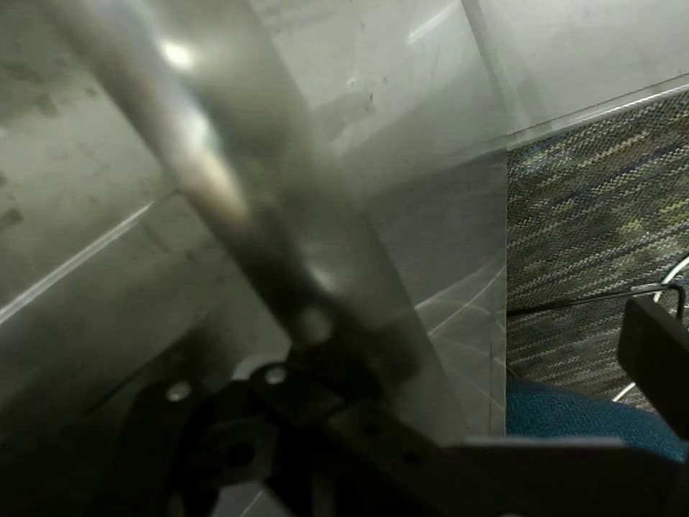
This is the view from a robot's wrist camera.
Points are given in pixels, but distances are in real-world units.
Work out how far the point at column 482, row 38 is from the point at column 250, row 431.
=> ~79.8 cm
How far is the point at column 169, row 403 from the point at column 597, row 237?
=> ~97.8 cm
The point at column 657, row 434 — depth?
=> ~56.7 cm
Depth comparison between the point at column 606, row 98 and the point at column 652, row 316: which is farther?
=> The point at column 606, row 98
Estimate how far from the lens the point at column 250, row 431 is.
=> ~11.2 cm
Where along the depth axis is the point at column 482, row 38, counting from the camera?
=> ~78.2 cm
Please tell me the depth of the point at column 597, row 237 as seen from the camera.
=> ~94.4 cm
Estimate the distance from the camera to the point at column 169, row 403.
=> ~10.6 cm
